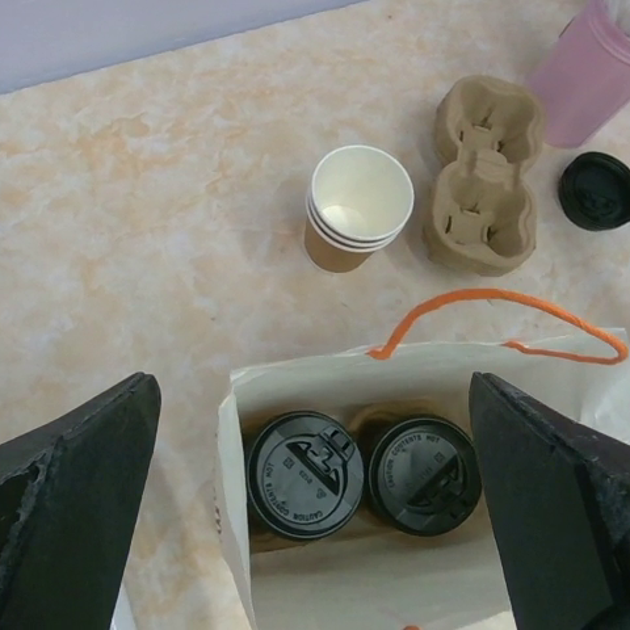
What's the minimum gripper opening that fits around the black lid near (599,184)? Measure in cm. 9.1
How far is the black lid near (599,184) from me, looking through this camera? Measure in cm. 64.9
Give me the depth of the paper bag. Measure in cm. 36.6
